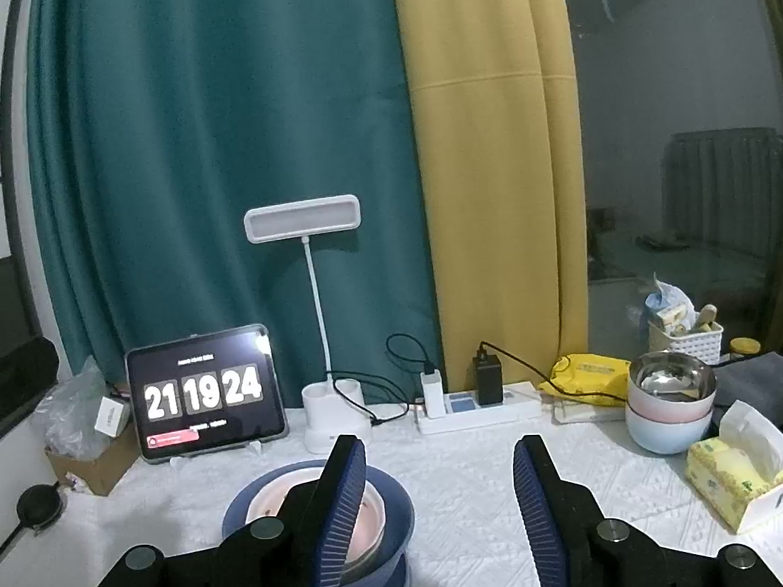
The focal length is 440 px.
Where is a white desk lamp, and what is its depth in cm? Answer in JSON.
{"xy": [331, 415], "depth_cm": 63.4}
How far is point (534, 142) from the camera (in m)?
0.531
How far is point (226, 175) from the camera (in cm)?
58.7
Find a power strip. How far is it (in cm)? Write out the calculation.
Pixel: (521, 403)
Endpoints: (416, 418), (540, 398)
Size in pixels = sqrt((540 - 416)^2 + (418 - 398)^2) = 126 px
Actual size: about 18.7 cm
Depth = focal length * actual size / size in pixels = 440 * 18.7 / 126 = 65.3 cm
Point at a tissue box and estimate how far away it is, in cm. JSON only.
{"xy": [720, 470], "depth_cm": 37.8}
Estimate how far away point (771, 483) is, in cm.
33.0
